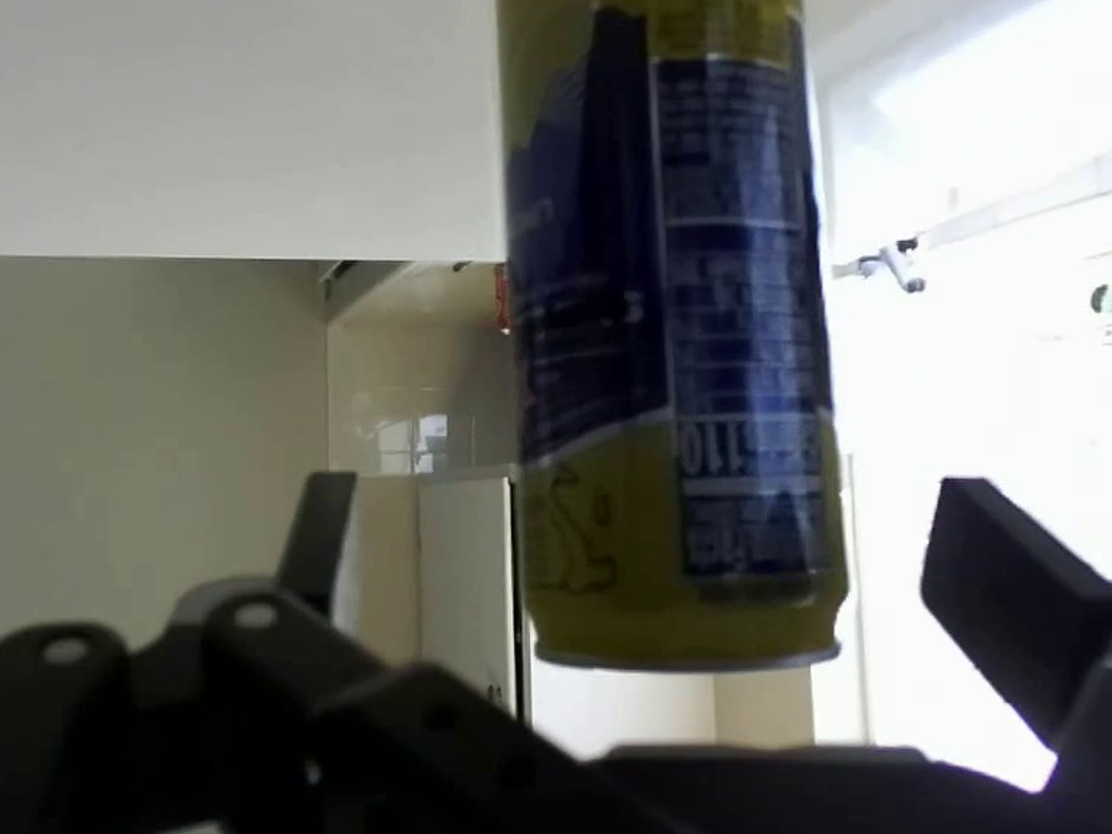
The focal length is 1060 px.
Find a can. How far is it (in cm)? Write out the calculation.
Position in the image: (670, 276)
Edge pixels: (508, 276), (820, 262)
Size in the image = sqrt((820 - 508)^2 + (276 - 262)^2) = 312 px
Physical size: about 5.3 cm
Distance = focal length * physical size / size in the image = 1060 * 5.3 / 312 = 18.0 cm
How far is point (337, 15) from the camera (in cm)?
26.0
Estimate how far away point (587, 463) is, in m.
0.174
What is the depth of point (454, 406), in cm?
268.6
